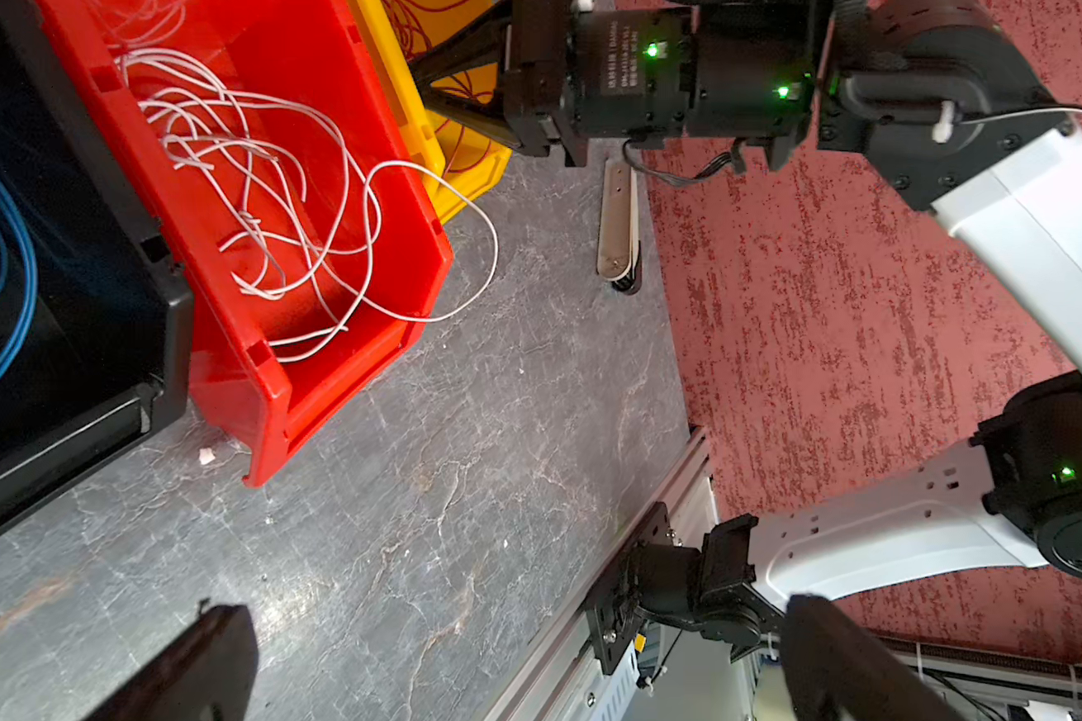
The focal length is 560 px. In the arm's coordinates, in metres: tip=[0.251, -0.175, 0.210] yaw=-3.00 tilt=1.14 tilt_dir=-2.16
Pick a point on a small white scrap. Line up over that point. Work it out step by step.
Small white scrap: at (207, 457)
Going straight down, the gripper lands at: (71, 550)
Error right in the picture ~ 0.045 m
Error up in the picture ~ 0.033 m
Picture right, in the arm's axes = (cos(yaw), sin(yaw)) = (cos(-3.00), sin(-3.00)) = (-0.990, -0.141)
Picture up, in the arm's axes = (-sin(yaw), cos(yaw)) = (0.141, -0.990)
Move = error right * picture right + error up * picture up = 0.045 * (-0.990, -0.141) + 0.033 * (0.141, -0.990) = (-0.040, -0.039) m
New position = tip + move = (0.251, -0.175) + (-0.040, -0.039) = (0.211, -0.214) m
Length of the move = sqrt((-0.040)**2 + (-0.039)**2) = 0.056 m
Lined up already (within 0.02 m)? 0.056 >= 0.02, so no
